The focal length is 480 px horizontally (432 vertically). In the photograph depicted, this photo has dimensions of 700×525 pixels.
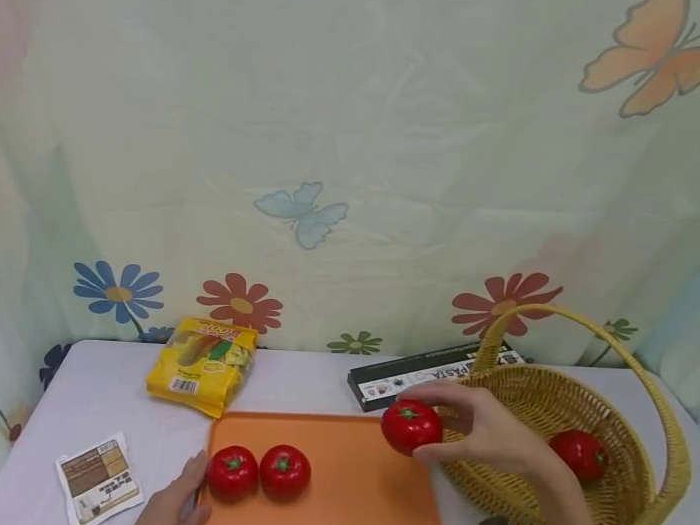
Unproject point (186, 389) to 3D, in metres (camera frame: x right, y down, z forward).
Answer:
(-0.247, 0.215, 0.701)

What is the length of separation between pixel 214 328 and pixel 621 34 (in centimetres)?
69.2

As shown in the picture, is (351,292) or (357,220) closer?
(357,220)

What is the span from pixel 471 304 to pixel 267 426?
383mm

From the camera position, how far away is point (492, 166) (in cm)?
62.4

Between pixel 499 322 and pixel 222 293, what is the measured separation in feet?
1.387

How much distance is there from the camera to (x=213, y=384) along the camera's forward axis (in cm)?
70.6

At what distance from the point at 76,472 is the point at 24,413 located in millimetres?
192

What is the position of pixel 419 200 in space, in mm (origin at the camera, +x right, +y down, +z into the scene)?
(87, -90, 644)

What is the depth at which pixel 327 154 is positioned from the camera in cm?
57.6

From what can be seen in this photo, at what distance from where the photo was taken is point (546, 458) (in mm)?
499

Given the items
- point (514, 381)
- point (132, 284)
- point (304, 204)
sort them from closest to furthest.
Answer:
point (304, 204) → point (132, 284) → point (514, 381)

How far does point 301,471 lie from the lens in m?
0.626

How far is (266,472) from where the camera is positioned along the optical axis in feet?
2.033

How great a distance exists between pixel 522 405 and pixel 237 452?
0.450m

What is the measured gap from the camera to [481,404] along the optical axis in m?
0.521

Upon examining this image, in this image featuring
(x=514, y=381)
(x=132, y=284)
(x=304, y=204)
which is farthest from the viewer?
(x=514, y=381)

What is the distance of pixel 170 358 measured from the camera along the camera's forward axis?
73.1 cm

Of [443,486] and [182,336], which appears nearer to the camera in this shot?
[443,486]

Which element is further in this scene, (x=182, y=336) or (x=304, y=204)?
(x=182, y=336)

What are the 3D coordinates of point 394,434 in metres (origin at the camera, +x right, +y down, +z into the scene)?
(0.046, 0.210, 0.553)

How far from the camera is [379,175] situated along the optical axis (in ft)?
1.991

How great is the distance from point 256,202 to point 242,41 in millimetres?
233
